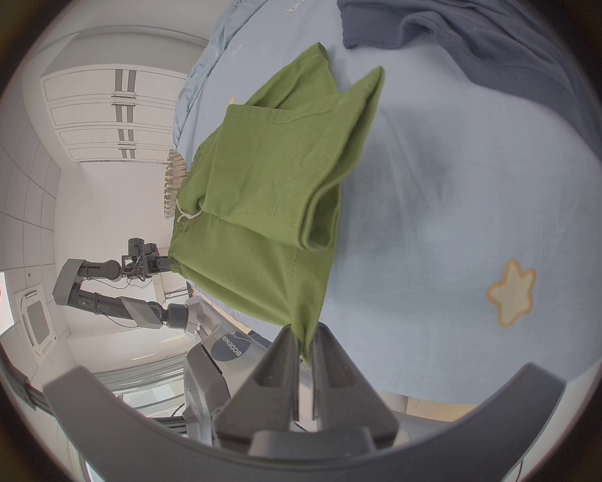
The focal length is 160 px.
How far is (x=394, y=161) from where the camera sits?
9.0 cm

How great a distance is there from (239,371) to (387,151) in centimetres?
30.8

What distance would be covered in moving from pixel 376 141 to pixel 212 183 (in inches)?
7.60

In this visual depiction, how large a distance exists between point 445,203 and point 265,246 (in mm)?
145

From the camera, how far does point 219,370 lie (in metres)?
0.19

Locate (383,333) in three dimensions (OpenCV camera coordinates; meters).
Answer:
(0.062, 0.067, 0.102)

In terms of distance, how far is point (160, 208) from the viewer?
8.463ft

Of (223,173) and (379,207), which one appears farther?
(223,173)

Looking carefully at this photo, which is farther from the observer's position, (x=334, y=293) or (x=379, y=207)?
(x=334, y=293)

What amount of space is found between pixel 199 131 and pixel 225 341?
604 mm

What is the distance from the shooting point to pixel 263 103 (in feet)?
0.50

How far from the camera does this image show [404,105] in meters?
0.08

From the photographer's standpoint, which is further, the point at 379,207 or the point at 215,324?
the point at 215,324

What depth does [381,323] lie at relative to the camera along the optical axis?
103 millimetres

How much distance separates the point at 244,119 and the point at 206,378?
36.2cm

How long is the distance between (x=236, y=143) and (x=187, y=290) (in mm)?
3534

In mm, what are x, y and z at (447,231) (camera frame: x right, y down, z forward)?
(85, -6, 73)

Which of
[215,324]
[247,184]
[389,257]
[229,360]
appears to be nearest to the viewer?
[389,257]

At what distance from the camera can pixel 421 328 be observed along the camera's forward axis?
8.4 centimetres

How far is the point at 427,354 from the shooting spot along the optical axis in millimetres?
79

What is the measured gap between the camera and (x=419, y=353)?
0.08 meters

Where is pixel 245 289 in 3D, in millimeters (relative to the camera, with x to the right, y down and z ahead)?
(-57, 50, 161)

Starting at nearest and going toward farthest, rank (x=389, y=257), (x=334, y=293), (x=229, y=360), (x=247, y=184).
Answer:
1. (x=389, y=257)
2. (x=334, y=293)
3. (x=247, y=184)
4. (x=229, y=360)
